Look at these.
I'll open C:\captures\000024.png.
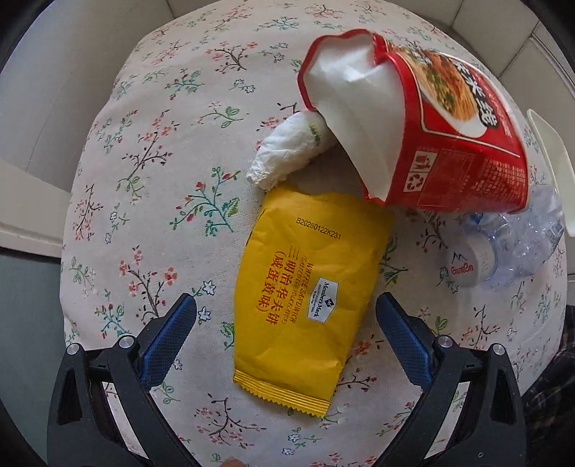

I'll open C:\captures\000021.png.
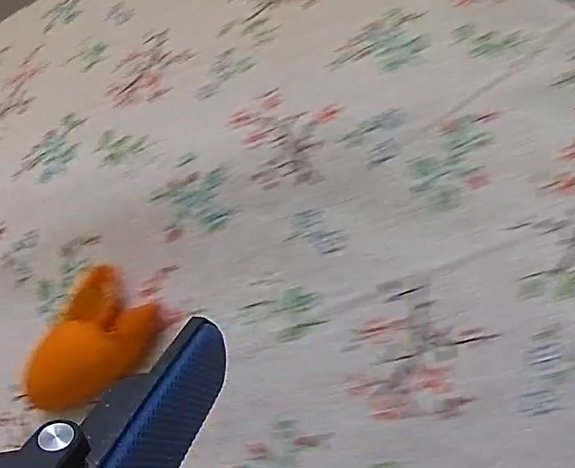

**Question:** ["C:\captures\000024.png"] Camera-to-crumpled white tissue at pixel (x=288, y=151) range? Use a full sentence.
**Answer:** Along the camera's viewing axis, the crumpled white tissue at pixel (x=288, y=151) is 0.114 m out.

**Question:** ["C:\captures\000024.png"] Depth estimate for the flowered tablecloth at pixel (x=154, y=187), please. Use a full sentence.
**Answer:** Measured from the camera, the flowered tablecloth at pixel (x=154, y=187) is 0.143 m away.

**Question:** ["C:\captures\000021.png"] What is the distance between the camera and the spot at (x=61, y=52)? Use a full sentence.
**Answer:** The range from the camera to the spot at (x=61, y=52) is 0.339 m.

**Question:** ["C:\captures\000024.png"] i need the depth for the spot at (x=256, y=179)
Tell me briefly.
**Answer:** The spot at (x=256, y=179) is at a depth of 0.120 m.

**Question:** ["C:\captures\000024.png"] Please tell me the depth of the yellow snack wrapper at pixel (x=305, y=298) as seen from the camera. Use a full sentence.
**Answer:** Measured from the camera, the yellow snack wrapper at pixel (x=305, y=298) is 0.110 m away.

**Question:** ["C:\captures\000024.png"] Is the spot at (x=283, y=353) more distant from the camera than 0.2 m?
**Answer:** no

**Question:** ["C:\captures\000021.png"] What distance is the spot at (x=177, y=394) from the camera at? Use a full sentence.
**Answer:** The spot at (x=177, y=394) appears at a camera distance of 0.096 m.

